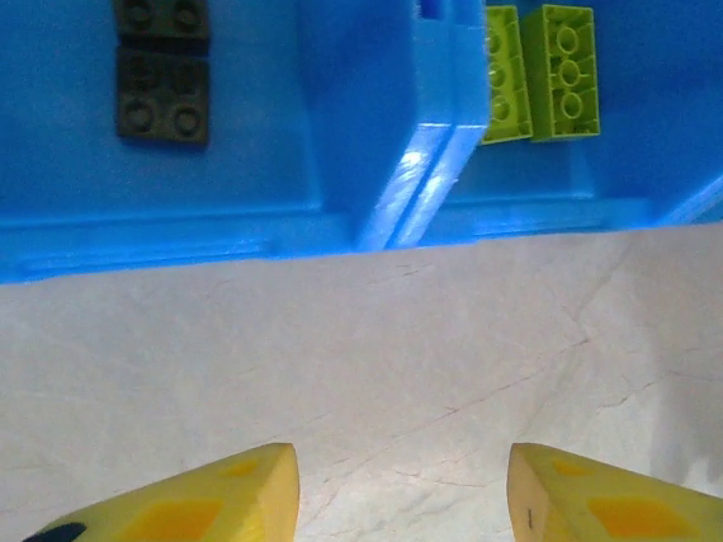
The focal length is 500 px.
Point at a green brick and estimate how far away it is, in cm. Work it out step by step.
Location: (511, 125)
Endpoints: (507, 6), (507, 140)
Span in the image = 140 − 6 = 134 px
True span ≈ 6.5 cm
Depth = focal length × true span / span in the image = 500 × 6.5 / 134 = 24.3 cm
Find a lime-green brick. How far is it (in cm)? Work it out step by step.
Location: (560, 32)
Endpoints: (556, 6), (564, 139)
Span in the image = √((564 − 556)² + (139 − 6)²) = 133 px
True span ≈ 6.6 cm
Depth = focal length × true span / span in the image = 500 × 6.6 / 133 = 24.8 cm
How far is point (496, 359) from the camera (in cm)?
27.8
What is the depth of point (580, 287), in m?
0.299
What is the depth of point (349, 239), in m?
0.178
